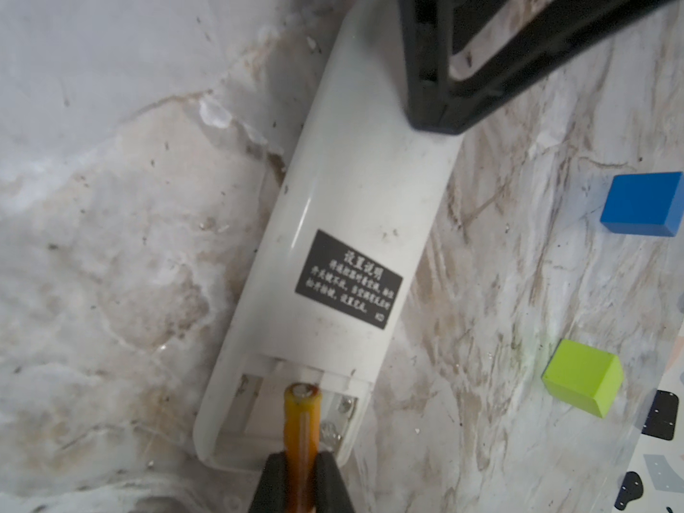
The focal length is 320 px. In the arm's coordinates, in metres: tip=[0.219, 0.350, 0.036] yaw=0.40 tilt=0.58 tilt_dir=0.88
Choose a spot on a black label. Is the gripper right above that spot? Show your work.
Black label: pixel (344, 281)
Where the gripper would land: (296, 470)
Error right in the picture ≈ 0.017 m
Error up in the picture ≈ 0.051 m
Picture right, in the arm's axes = (cos(yaw), sin(yaw)) = (cos(0.40), sin(0.40)) = (0.921, 0.389)
Picture up, in the arm's axes = (-sin(yaw), cos(yaw)) = (-0.389, 0.921)
Move = error right × picture right + error up × picture up = 0.017 × (0.921, 0.389) + 0.051 × (-0.389, 0.921) = (-0.004, 0.054) m
Goal = tip + move = (0.219, 0.350) + (-0.004, 0.054) = (0.215, 0.404) m
Distance to move = √((-0.004)² + 0.054²) = 0.054 m
Lined up (within 0.02 m)? 0.054 ≥ 0.02, so no
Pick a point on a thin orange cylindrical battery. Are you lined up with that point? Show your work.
Thin orange cylindrical battery: pixel (302, 395)
Where the gripper would land: (296, 470)
Error right in the picture ≈ 0.002 m
Error up in the picture ≈ 0.024 m
Picture right, in the arm's axes = (cos(yaw), sin(yaw)) = (cos(0.40), sin(0.40)) = (0.921, 0.389)
Picture up, in the arm's axes = (-sin(yaw), cos(yaw)) = (-0.389, 0.921)
Move = error right × picture right + error up × picture up = 0.002 × (0.921, 0.389) + 0.024 × (-0.389, 0.921) = (-0.007, 0.023) m
Goal = tip + move = (0.219, 0.350) + (-0.007, 0.023) = (0.212, 0.373) m
Distance to move = √((-0.007)² + 0.023²) = 0.024 m
Lined up (within 0.02 m)? 0.024 ≥ 0.02, so no
